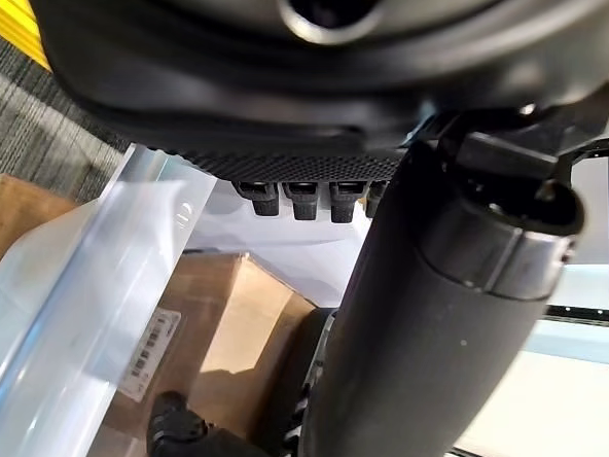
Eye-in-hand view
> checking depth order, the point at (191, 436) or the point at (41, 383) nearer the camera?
the point at (41, 383)
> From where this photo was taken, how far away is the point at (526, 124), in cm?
~4.7 cm
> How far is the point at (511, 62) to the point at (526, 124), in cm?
~1.1 cm
